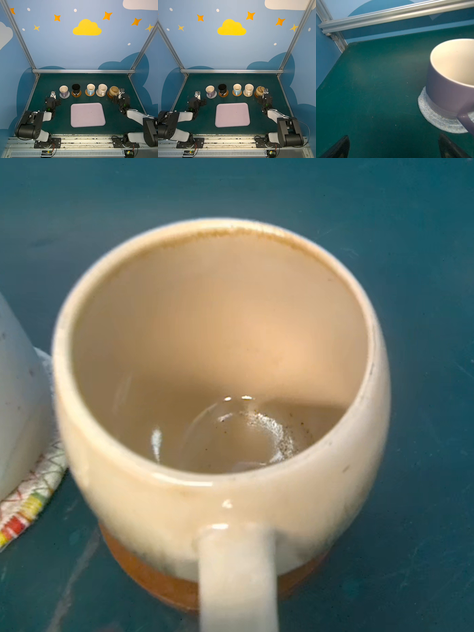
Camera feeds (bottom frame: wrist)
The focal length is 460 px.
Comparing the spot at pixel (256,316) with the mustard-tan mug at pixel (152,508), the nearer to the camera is the mustard-tan mug at pixel (152,508).
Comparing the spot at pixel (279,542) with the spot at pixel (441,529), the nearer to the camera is the spot at pixel (279,542).
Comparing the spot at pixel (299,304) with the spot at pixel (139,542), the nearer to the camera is the spot at pixel (139,542).
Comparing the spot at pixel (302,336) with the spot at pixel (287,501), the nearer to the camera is the spot at pixel (287,501).
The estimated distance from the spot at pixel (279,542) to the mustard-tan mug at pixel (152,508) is 3 centimeters.
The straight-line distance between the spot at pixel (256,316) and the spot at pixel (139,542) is 8 centimeters.
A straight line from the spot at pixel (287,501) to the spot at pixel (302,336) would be 7 centimeters long.
